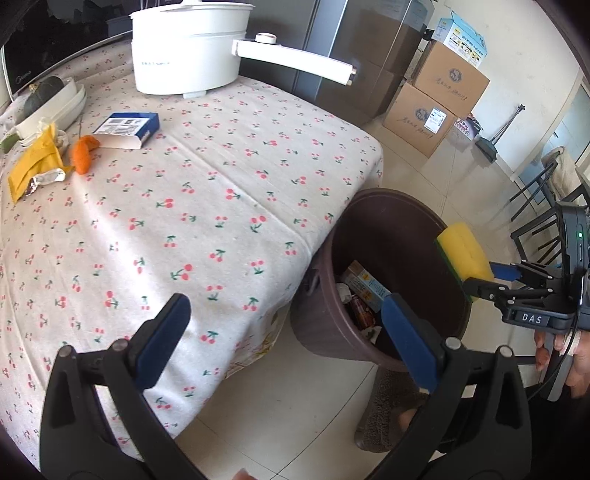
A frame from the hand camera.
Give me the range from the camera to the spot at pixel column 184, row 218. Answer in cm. Estimated at 19.1 cm.
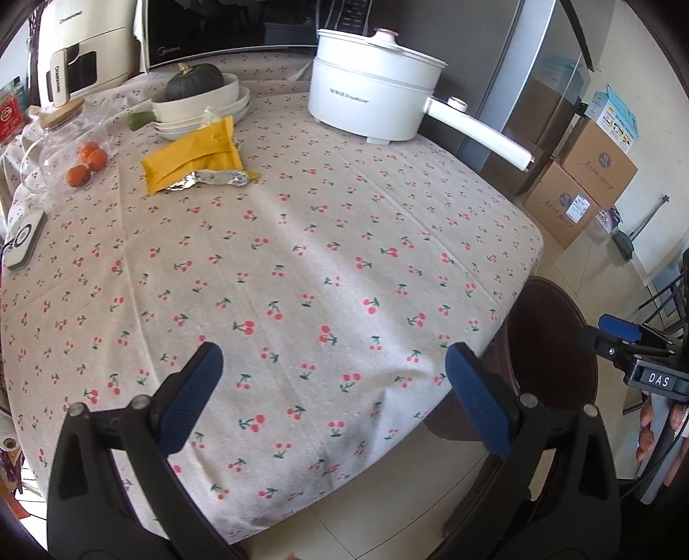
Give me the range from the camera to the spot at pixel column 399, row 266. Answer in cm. Estimated at 24.7 cm.
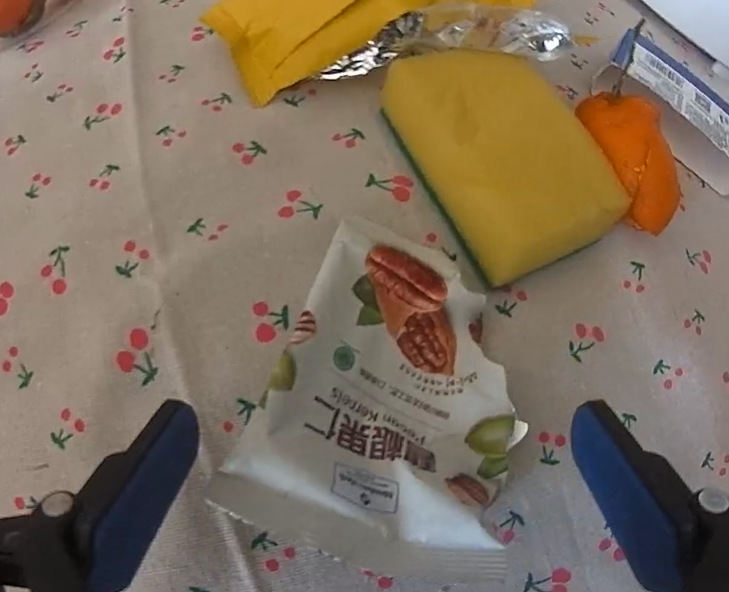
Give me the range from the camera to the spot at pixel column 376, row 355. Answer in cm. Estimated at 13.0 cm.
